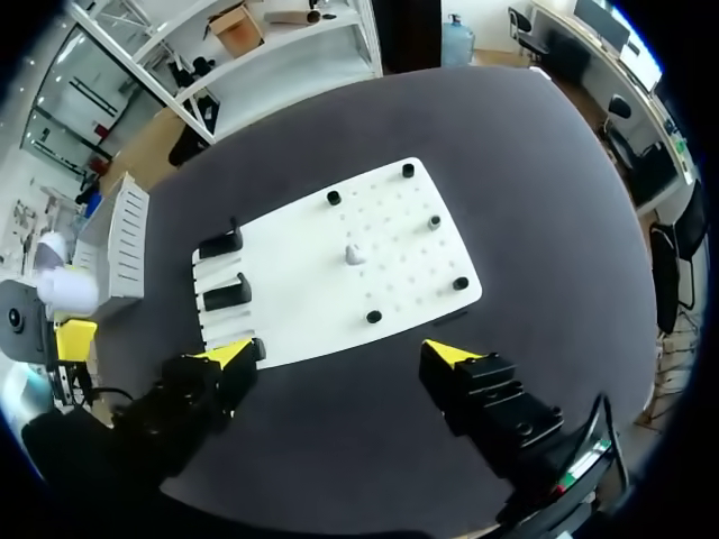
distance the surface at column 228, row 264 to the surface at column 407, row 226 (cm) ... 19.8
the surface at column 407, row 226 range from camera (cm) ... 21.7
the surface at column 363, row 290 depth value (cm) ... 21.2
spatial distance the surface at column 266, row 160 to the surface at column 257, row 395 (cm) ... 28.8
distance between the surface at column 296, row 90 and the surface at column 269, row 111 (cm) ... 21.5
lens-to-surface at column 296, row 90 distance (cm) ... 116.3
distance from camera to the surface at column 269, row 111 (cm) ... 118.9
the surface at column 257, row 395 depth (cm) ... 21.4
